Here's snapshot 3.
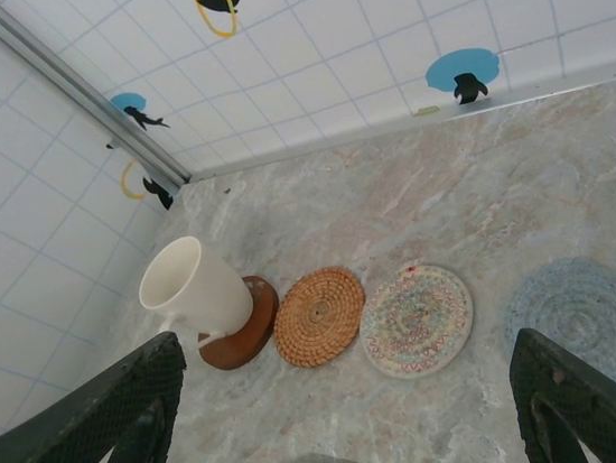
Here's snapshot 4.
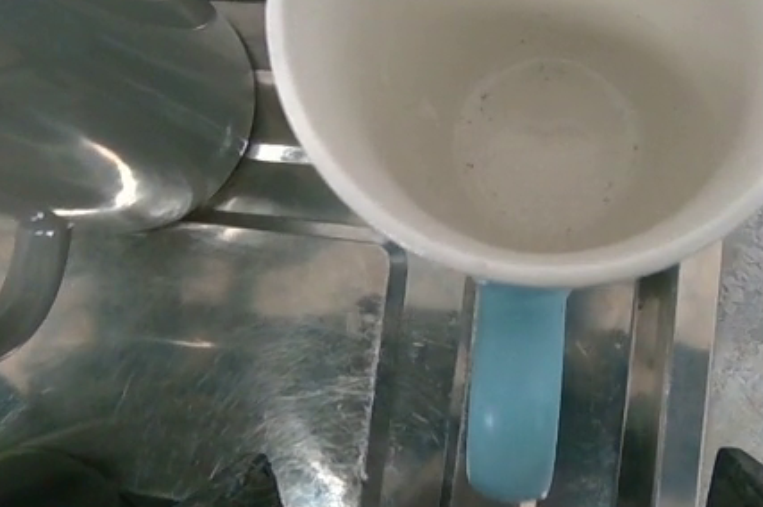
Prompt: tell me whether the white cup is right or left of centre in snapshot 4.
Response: right

